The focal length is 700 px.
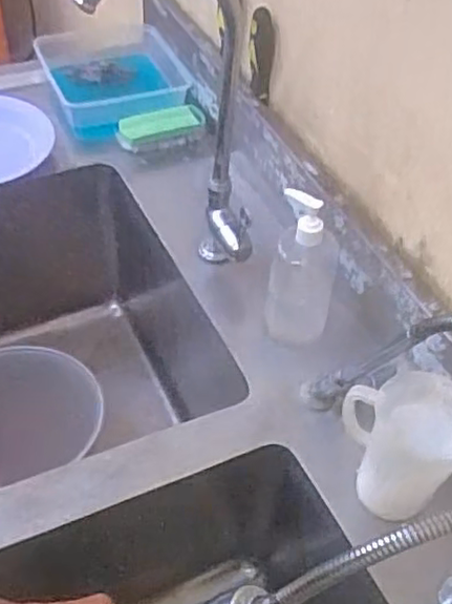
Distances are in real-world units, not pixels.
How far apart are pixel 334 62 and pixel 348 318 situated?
30.5 centimetres

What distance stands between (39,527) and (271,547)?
0.288m

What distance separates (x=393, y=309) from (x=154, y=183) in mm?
460

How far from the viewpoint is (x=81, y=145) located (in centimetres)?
107.8

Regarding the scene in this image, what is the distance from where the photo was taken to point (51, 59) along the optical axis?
1.231m

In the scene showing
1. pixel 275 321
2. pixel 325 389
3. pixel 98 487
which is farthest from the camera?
pixel 275 321

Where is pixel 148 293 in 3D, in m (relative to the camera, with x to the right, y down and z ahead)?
(-0.138, -0.012, 1.256)

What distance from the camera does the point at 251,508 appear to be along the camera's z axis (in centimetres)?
77.3

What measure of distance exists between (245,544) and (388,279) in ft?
1.137

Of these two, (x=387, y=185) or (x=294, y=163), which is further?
(x=294, y=163)

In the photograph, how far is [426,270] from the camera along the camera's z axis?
2.421ft

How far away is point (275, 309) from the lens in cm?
80.8

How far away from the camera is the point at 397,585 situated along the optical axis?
2.094 ft

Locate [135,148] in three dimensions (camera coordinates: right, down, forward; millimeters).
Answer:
(-133, -223, 1067)

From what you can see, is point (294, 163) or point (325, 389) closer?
point (325, 389)

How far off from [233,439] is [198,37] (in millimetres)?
616

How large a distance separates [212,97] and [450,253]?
50.3cm

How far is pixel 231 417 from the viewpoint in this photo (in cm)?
73.4

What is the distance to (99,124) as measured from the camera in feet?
3.523

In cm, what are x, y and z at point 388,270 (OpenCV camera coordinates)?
(17.4, -3.1, 75.0)

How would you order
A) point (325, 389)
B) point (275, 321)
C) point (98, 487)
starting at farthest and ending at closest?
point (275, 321), point (325, 389), point (98, 487)

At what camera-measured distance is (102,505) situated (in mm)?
662
